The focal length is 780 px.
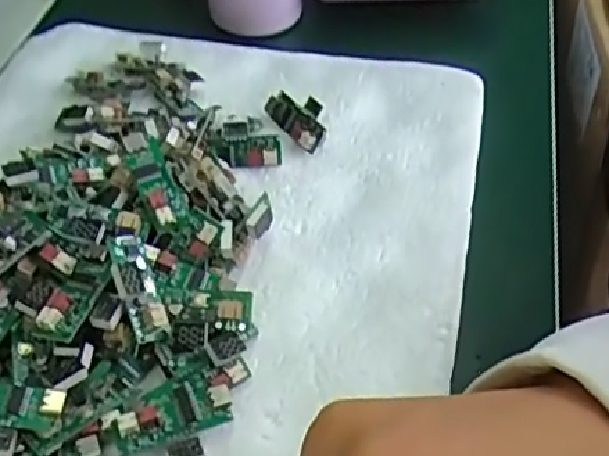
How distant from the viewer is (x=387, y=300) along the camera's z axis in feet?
1.000

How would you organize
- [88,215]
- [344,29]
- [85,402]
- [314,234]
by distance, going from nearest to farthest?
[85,402] < [88,215] < [314,234] < [344,29]

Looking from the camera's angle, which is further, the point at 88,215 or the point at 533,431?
the point at 88,215

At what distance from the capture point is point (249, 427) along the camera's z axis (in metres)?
0.269

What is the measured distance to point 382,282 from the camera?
311 mm

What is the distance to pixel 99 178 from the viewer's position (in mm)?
324

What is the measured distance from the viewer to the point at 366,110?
0.383 m

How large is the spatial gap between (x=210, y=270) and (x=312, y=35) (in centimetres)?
21.2

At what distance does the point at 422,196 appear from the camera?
0.342 meters

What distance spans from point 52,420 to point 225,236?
9.0cm

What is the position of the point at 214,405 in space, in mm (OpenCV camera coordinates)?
(-30, 60, 260)

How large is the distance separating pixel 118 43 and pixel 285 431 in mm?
240

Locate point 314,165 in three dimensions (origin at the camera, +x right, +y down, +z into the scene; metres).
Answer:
(0.004, -0.029, 0.356)

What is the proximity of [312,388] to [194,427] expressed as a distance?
4.6cm

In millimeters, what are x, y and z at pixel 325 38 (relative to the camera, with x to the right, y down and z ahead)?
(12, -112, 457)

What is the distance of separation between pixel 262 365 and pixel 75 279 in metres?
0.074

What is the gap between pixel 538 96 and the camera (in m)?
0.408

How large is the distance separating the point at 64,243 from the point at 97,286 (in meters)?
0.027

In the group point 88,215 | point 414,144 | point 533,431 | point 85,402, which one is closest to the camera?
point 533,431

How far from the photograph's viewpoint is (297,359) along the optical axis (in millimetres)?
287

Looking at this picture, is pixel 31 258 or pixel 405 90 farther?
pixel 405 90

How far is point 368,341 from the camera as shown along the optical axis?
0.954 ft

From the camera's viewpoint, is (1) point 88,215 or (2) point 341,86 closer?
(1) point 88,215
